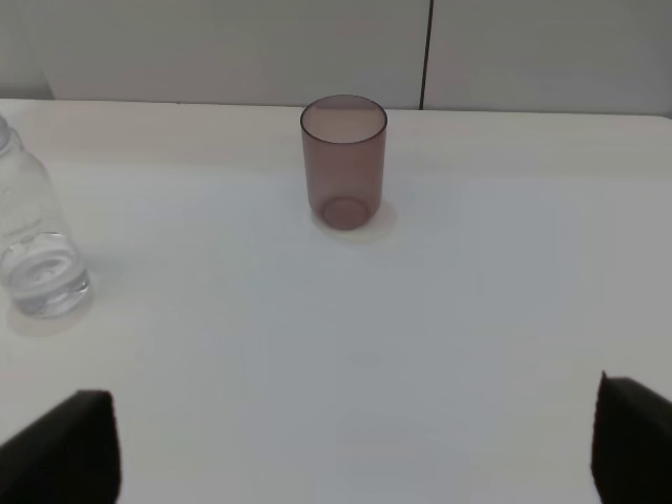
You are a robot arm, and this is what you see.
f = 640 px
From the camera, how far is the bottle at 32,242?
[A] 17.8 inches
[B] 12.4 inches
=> A
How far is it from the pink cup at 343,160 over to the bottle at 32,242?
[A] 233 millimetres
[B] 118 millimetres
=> A
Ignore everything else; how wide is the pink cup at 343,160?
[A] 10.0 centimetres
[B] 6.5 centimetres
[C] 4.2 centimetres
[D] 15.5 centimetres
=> B
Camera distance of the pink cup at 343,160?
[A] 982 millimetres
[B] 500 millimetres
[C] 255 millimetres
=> B
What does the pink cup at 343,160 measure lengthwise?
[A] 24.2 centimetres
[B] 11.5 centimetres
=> B
